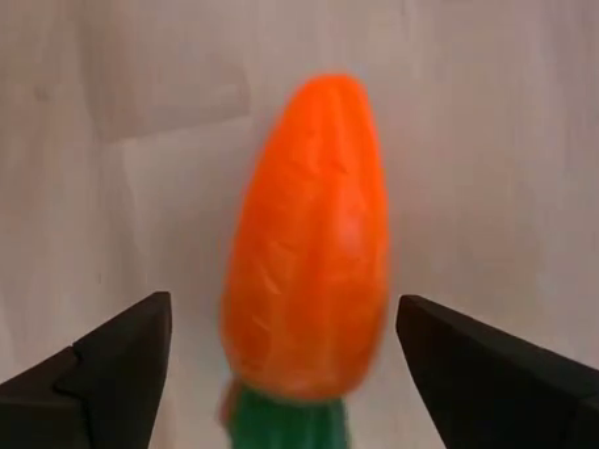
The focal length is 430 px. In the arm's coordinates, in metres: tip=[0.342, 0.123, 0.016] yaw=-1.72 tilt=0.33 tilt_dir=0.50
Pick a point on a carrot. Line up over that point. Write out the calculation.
Carrot: at (308, 292)
Spot straight below the gripper: (278, 311)
Offset right in the image ≈ 0.008 m
Offset up in the image ≈ 0.009 m
Image right, in the arm's axes = (cos(yaw), sin(yaw)) = (cos(-1.72), sin(-1.72)) = (-0.149, -0.989)
Image up, in the arm's axes = (-sin(yaw), cos(yaw)) = (0.989, -0.149)
Move = offset right × image right + offset up × image up = 0.008 × (-0.149, -0.989) + 0.009 × (0.989, -0.149) = (0.008, -0.009) m
Target = tip + move = (0.342, 0.123) + (0.008, -0.009) = (0.350, 0.114) m
Length of the move = √(0.008² + (-0.009)²) = 0.012 m
Lined up already (within 0.02 m)? 0.012 < 0.02, so yes
